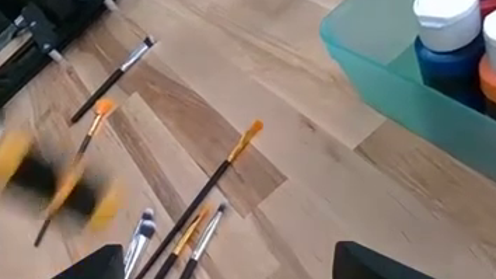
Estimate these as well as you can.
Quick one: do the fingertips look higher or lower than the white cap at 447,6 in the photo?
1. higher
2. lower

2

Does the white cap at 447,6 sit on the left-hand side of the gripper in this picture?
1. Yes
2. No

2

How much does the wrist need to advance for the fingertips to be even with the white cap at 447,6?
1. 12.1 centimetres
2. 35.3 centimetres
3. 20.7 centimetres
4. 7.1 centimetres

1

